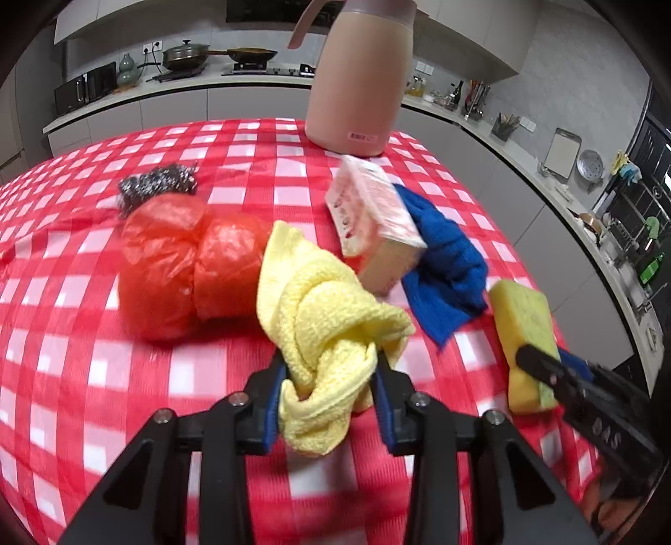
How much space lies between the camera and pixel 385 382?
88 millimetres

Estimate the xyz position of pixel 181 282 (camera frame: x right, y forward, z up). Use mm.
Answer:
(-69, 108, 1)

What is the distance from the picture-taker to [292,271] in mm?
116

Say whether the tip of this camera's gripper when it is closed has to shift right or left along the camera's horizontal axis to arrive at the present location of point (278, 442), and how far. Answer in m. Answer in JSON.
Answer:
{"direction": "left", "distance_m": 0.024}

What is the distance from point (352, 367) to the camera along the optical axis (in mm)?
90

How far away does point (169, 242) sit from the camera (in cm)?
10.8

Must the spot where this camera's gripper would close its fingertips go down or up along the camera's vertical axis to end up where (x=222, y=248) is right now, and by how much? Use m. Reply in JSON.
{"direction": "up", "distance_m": 0.053}

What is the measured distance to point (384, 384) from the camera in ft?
0.285

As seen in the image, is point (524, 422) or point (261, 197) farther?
point (261, 197)

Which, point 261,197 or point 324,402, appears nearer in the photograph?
point 324,402

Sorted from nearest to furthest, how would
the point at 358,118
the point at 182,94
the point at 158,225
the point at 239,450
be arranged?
the point at 239,450 → the point at 158,225 → the point at 358,118 → the point at 182,94

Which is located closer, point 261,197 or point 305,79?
point 261,197

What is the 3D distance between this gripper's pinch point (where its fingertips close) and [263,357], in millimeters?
37

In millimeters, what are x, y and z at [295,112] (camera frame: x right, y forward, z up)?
(-183, 1231, 1003)

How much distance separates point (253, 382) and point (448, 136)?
6.605ft

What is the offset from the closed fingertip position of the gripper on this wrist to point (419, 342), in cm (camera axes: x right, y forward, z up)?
(6.4, 3.4, -0.4)

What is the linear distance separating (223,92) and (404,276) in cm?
148.4

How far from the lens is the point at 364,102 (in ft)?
0.844

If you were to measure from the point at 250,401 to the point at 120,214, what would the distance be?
0.762 feet

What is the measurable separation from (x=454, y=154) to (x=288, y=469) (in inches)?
77.31

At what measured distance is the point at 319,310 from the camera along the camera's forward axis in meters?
0.095

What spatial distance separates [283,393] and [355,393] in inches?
1.04

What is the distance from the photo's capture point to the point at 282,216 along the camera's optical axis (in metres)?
0.215

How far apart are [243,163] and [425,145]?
1.747 m

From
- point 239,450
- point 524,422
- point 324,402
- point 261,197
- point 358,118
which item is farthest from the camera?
point 358,118

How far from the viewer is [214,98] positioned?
1039mm

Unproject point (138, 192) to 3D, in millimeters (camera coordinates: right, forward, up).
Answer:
(-150, 154, 75)
